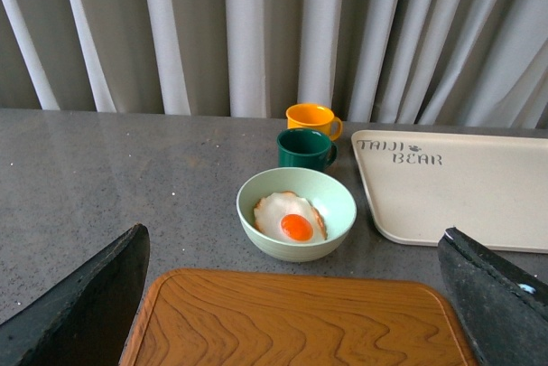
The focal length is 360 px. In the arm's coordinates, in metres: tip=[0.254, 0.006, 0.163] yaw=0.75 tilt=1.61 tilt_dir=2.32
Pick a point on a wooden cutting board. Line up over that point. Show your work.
Wooden cutting board: pixel (203, 321)
Spot straight below the gripper: below the picture
Error right in the picture ~ -0.051 m
Error up in the picture ~ 0.139 m
Picture right, in the arm's axes = (cos(yaw), sin(yaw)) = (cos(0.75), sin(0.75)) = (0.732, 0.682)
Picture up, in the arm's axes = (-sin(yaw), cos(yaw)) = (-0.682, 0.732)
Move = error right * picture right + error up * picture up = -0.051 * (0.732, 0.682) + 0.139 * (-0.682, 0.732) = (-0.132, 0.067) m
Target = tip + move = (0.254, 0.006) + (-0.132, 0.067) = (0.122, 0.073) m
Length of the move = sqrt((-0.132)**2 + 0.067**2) = 0.148 m
Already lined up (within 0.02 m)? 0.148 >= 0.02, so no
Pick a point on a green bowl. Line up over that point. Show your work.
Green bowl: pixel (326, 192)
Spot straight below the gripper: below the picture
Error right in the picture ~ 0.080 m
Error up in the picture ~ 0.293 m
Picture right, in the arm's axes = (cos(yaw), sin(yaw)) = (cos(0.75), sin(0.75)) = (0.732, 0.682)
Picture up, in the arm's axes = (-sin(yaw), cos(yaw)) = (-0.682, 0.732)
Move = error right * picture right + error up * picture up = 0.080 * (0.732, 0.682) + 0.293 * (-0.682, 0.732) = (-0.141, 0.269) m
Target = tip + move = (0.254, 0.006) + (-0.141, 0.269) = (0.113, 0.275) m
Length of the move = sqrt((-0.141)**2 + 0.269**2) = 0.304 m
Already lined up (within 0.02 m)? 0.304 >= 0.02, so no
